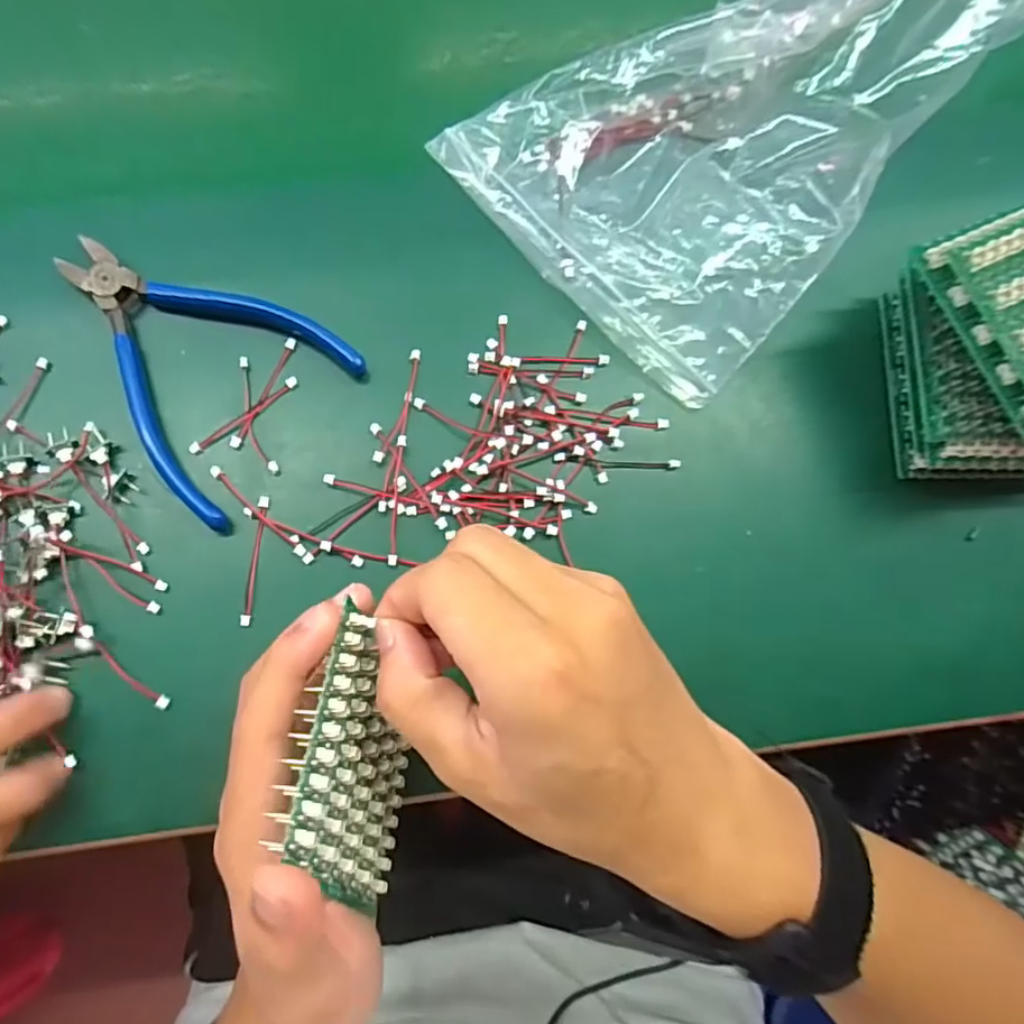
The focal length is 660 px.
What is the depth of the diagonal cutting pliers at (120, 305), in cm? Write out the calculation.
Edges: (81, 237), (229, 533)
Actual size across the line of sight: about 15.3 cm
Size in the image = sqrt((229 - 81)^2 + (533 - 237)^2) = 331 px
Depth = focal length * actual size / size in the image = 660 * 15.3 / 331 = 30.5 cm
